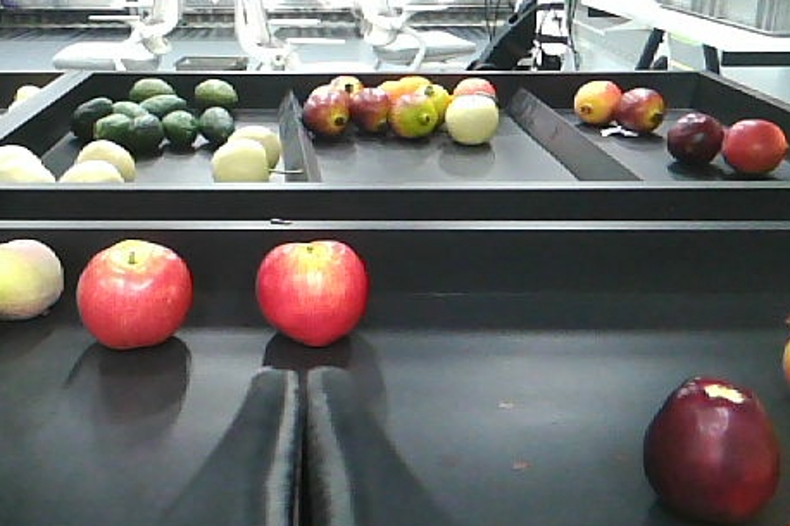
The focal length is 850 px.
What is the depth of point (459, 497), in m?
0.556
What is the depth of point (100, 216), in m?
0.949
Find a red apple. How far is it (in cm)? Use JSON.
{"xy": [137, 281], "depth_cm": 71.4}
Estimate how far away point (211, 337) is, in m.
0.775
